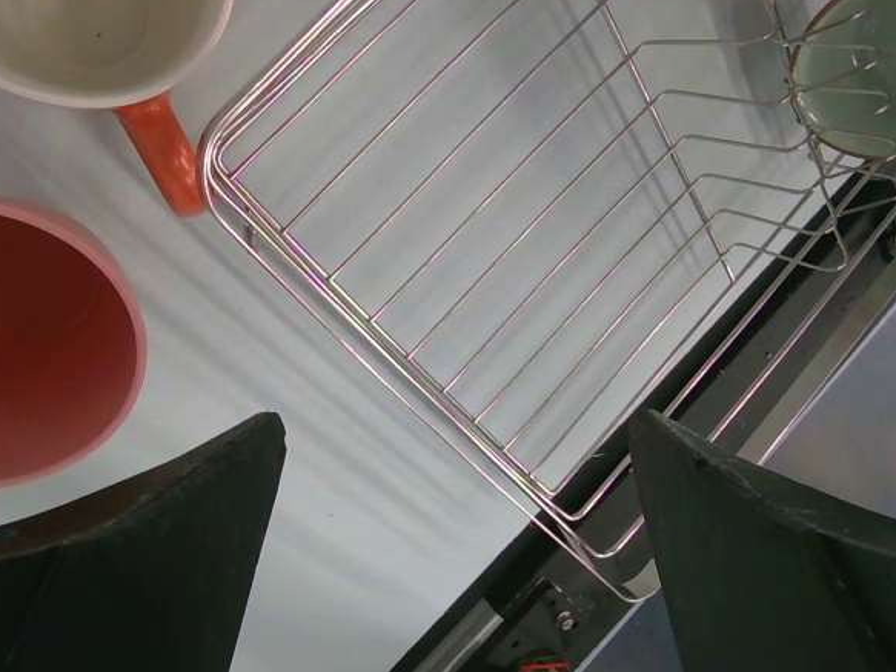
[request] After flipping this image so left swaps with right, is the orange mug located at (82, 45) on the left or right?
[reply] right
[request] From the middle of the image, which direction, left or right, should a sideways sweep go so that it meets the pink tumbler located at (54, 332) on its way to the border?
[reply] left
[request] If a grasp were aimed at the exact centre of this view, on which side of the pink tumbler located at (54, 332) would the gripper close, right or left?
[reply] right
